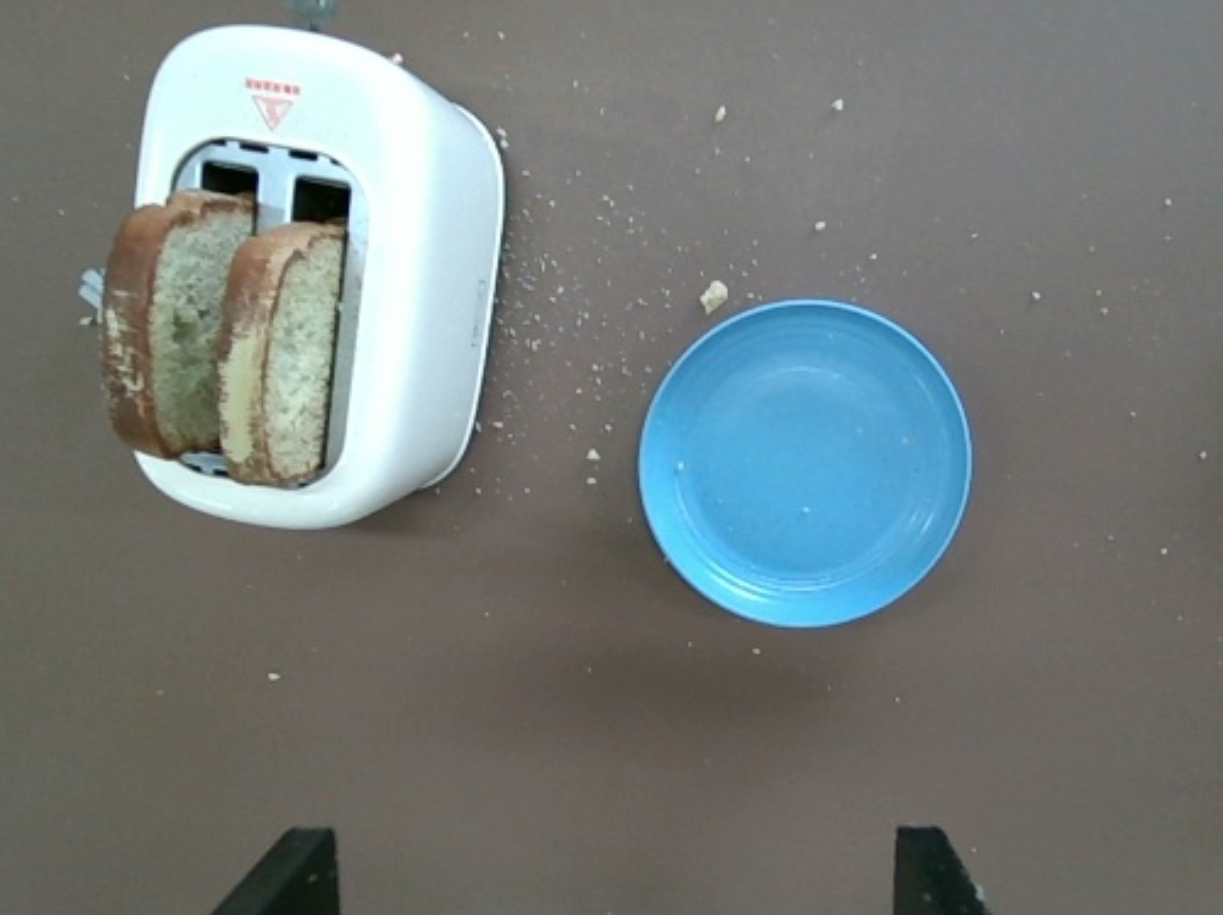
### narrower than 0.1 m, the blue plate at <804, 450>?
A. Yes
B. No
B

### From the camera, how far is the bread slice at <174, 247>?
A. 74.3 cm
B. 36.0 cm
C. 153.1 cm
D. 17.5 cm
B

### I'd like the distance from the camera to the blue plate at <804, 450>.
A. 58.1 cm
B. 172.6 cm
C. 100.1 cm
A

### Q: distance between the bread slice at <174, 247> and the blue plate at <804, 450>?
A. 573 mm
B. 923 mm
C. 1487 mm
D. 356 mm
D

